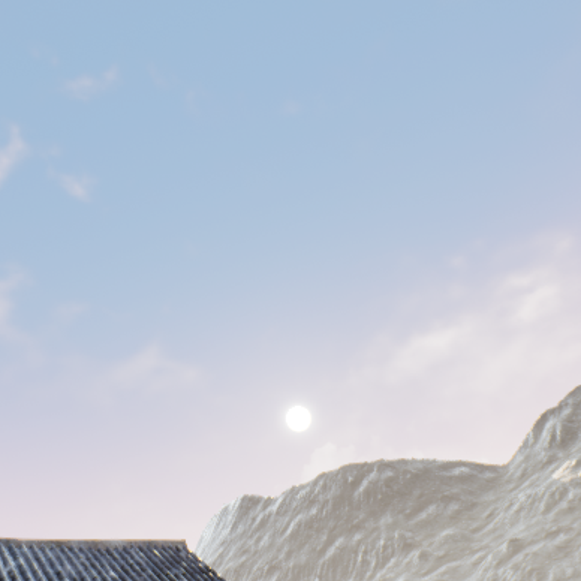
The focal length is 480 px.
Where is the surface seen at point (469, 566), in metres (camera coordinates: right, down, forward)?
(23.06, 36.96, 65.08)

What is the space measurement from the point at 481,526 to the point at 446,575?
1739 centimetres

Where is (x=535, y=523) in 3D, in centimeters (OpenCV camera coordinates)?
(3205, 3155, 6716)

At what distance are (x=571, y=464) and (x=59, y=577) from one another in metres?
90.1

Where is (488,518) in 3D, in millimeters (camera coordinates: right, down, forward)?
(31304, 37430, 80375)

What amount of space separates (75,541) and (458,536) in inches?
3201

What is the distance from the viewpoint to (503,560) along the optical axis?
60.0m

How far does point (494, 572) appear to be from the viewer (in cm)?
5767

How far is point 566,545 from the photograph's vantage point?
185 feet

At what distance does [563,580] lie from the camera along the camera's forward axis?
4918 cm

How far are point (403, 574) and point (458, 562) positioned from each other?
8375 millimetres

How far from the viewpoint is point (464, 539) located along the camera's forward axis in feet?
246

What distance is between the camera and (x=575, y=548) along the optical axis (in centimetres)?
5459

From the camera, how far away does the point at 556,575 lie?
50.3 m

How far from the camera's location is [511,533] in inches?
2715

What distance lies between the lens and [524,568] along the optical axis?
54.4 meters
